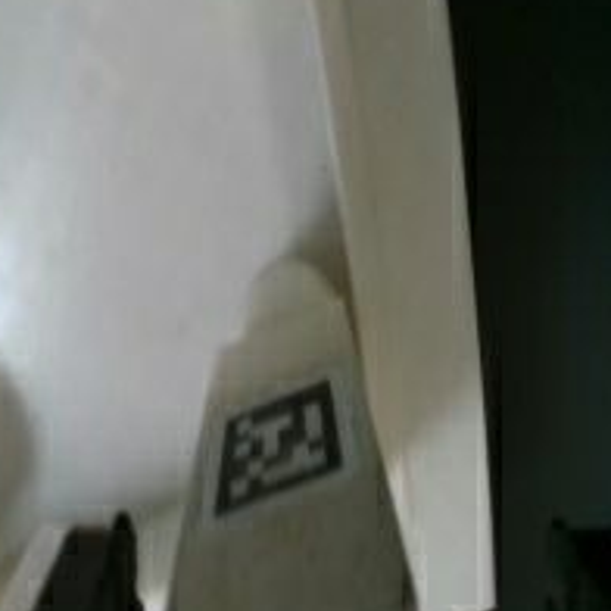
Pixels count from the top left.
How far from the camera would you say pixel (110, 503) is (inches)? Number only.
5.8

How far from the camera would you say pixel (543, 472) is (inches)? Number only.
6.1

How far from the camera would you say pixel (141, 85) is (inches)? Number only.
5.1

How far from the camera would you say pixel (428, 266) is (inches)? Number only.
4.2

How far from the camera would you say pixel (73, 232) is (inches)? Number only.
5.3

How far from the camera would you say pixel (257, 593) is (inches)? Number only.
3.0

